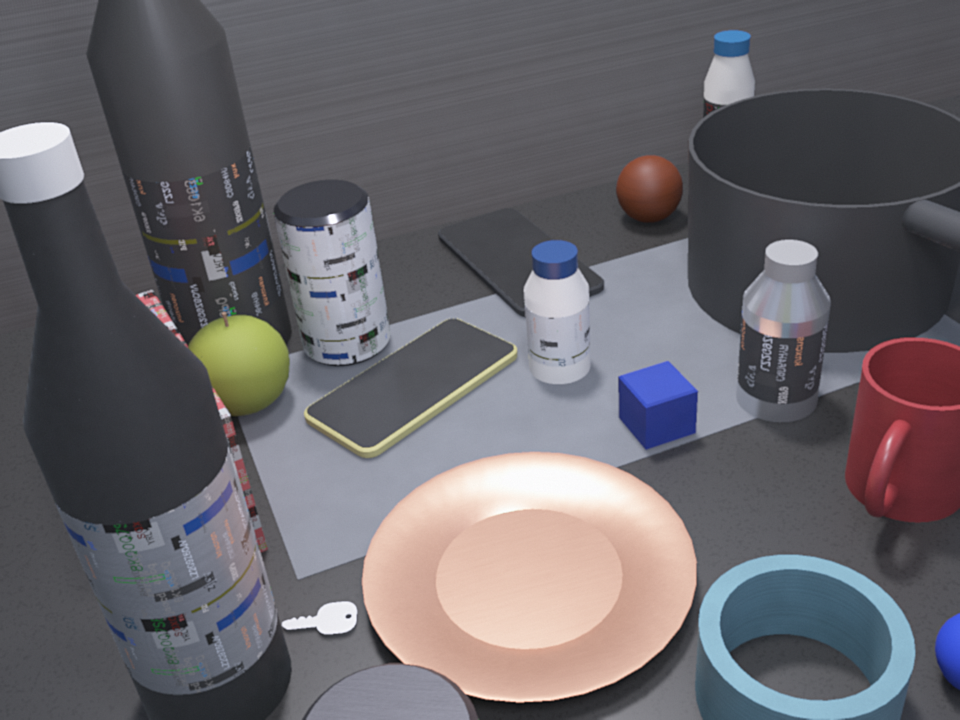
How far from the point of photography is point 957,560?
566mm

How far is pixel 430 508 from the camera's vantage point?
2.019 feet

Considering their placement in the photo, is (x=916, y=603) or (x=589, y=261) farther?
(x=589, y=261)

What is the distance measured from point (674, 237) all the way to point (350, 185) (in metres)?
0.296

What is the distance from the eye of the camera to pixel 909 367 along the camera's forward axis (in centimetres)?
60.7

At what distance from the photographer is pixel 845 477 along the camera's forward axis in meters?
0.624

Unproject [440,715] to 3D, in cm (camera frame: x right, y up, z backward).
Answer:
(-1.8, -16.1, -47.2)

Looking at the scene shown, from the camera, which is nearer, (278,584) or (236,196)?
(278,584)

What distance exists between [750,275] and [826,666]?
0.292 m

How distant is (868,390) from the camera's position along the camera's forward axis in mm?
571

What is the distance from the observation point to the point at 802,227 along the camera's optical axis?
676 millimetres

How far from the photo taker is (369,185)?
1178 mm

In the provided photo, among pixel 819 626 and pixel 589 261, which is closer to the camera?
pixel 819 626

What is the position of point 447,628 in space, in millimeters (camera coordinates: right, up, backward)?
(-17, -141, -547)

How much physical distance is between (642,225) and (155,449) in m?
0.578

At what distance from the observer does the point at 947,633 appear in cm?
49.0

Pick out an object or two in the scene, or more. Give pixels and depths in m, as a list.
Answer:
- pot (830, 167): 0.847 m

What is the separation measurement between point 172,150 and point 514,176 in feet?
2.056
